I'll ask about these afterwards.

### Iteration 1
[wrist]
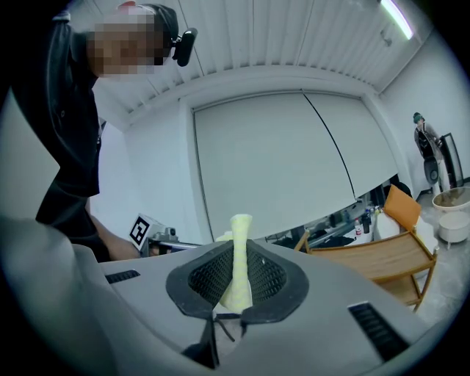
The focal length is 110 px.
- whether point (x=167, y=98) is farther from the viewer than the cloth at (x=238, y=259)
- Yes
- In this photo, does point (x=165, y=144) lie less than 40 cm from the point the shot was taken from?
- No
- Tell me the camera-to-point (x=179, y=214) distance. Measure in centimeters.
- Roughly 91.5 cm from the viewpoint.
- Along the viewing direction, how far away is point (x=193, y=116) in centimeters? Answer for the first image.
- Point (x=193, y=116) sits about 134.1 cm away.
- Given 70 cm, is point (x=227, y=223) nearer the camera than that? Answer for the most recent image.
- No

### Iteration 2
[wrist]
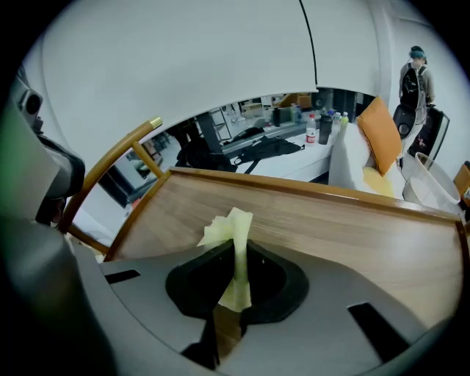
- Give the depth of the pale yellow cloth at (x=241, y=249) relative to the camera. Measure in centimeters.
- The depth is 9.5 cm.
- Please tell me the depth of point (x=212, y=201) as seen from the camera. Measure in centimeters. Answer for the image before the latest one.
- About 110.9 cm from the camera.
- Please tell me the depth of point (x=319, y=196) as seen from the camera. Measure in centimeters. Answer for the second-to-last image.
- It's about 103.3 cm away.
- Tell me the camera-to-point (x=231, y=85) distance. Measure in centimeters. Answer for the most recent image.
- 44.3 cm.
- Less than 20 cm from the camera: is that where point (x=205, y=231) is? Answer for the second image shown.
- Yes
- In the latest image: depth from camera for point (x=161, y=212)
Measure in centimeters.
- 17.9 cm.
